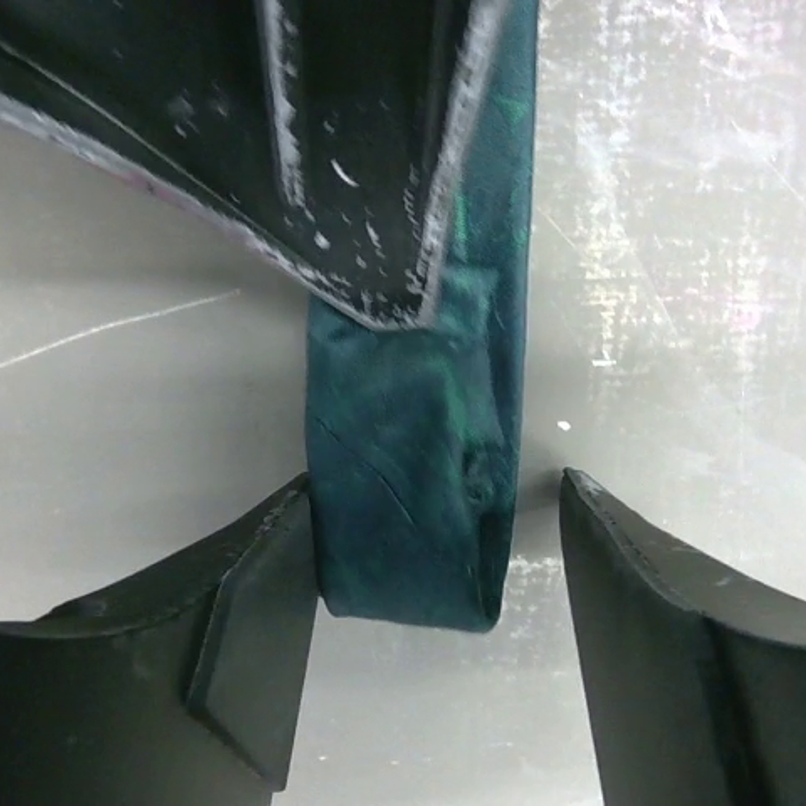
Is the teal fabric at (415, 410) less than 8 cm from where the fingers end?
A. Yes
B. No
A
